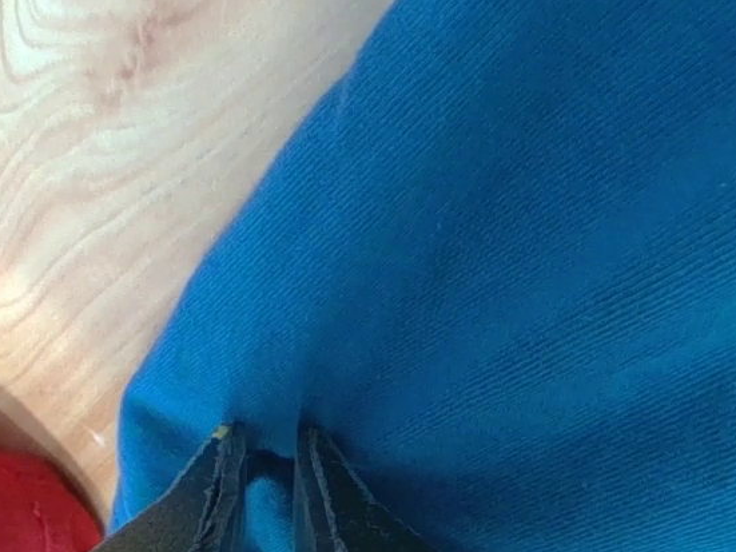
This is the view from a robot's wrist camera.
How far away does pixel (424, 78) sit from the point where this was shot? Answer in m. 0.100 m
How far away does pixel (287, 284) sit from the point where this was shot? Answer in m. 0.124 m
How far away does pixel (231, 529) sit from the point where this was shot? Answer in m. 0.096 m
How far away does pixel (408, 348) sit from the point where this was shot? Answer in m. 0.123 m
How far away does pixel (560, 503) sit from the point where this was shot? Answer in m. 0.125 m
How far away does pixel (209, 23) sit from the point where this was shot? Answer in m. 0.111 m
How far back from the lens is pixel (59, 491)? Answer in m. 0.200 m
